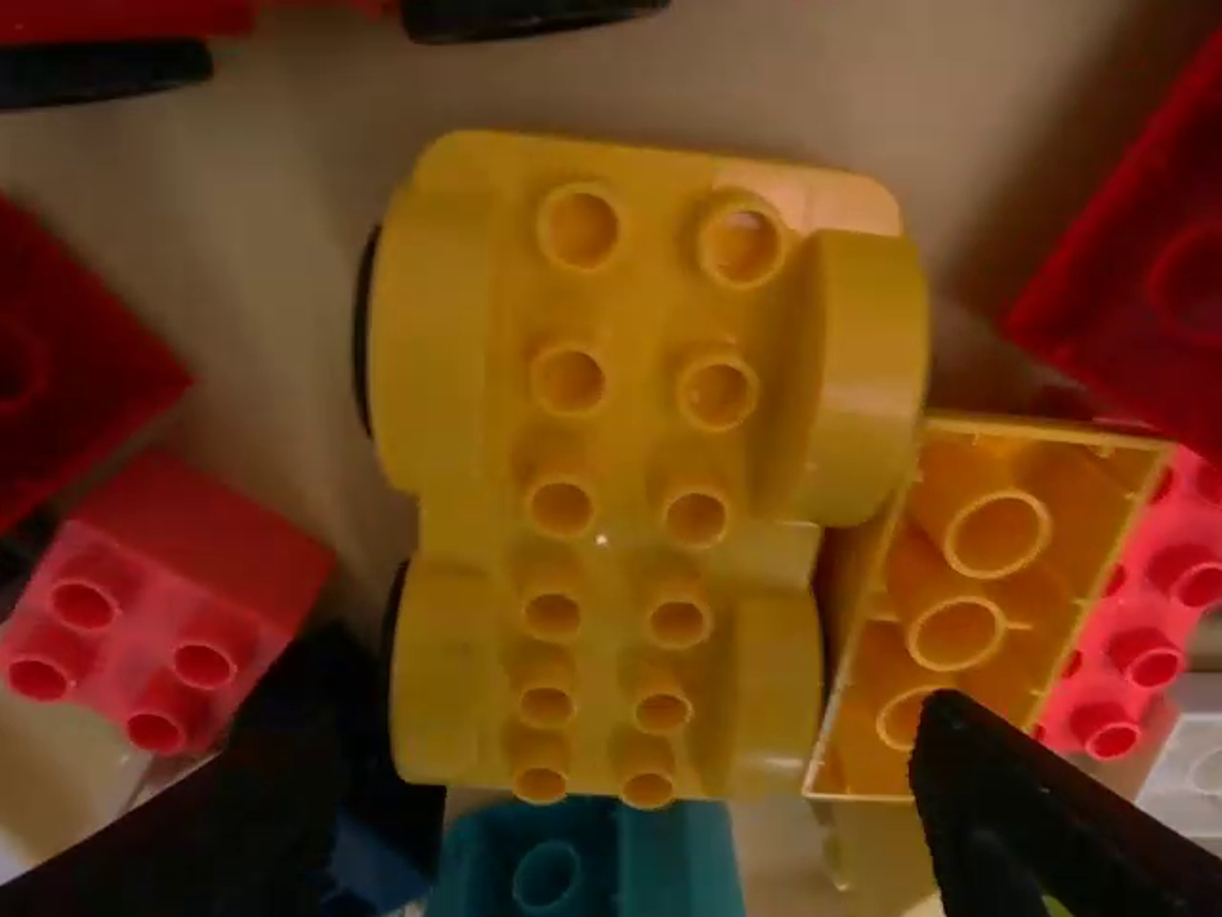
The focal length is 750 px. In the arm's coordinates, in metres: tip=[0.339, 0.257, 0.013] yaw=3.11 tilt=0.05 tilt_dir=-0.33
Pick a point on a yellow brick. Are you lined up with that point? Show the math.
Yellow brick: at (972, 619)
Going straight down, the gripper lands at: (633, 694)
Gap right in the image ≈ 0.046 m
Gap up in the image ≈ 0.009 m
Image right, in the arm's axes = (cos(yaw), sin(yaw)) = (cos(3.11), sin(3.11)) = (-1.000, 0.032)
Image up, in the arm's axes = (-sin(yaw), cos(yaw)) = (-0.032, -1.000)
Move = gap right × image right + gap up × image up = 0.046 × (-1.000, 0.032) + 0.009 × (-0.032, -1.000) = (-0.046, -0.008) m
Goal = tip + move = (0.339, 0.257) + (-0.046, -0.008) = (0.293, 0.249) m
Length of the move = √((-0.046)² + (-0.008)²) = 0.047 m
Lined up (within 0.02 m)? 0.047 ≥ 0.02, so no
